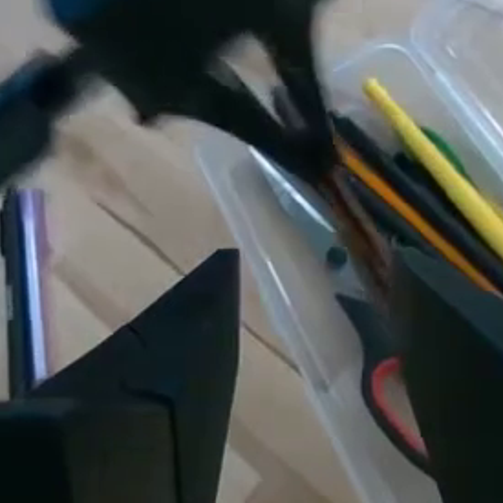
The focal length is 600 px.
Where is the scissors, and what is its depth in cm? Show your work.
Position in the image: (381, 361)
Edge pixels: (293, 181), (423, 470)
Apparent size = √((423 - 293)² + (470 - 181)²) = 317 px
Physical size ≈ 14.8 cm
Distance from the camera = focal length × physical size / apparent size = 600 × 14.8 / 317 = 28.0 cm
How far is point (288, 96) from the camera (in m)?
0.208
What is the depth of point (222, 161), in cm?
33.4
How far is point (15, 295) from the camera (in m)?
0.312
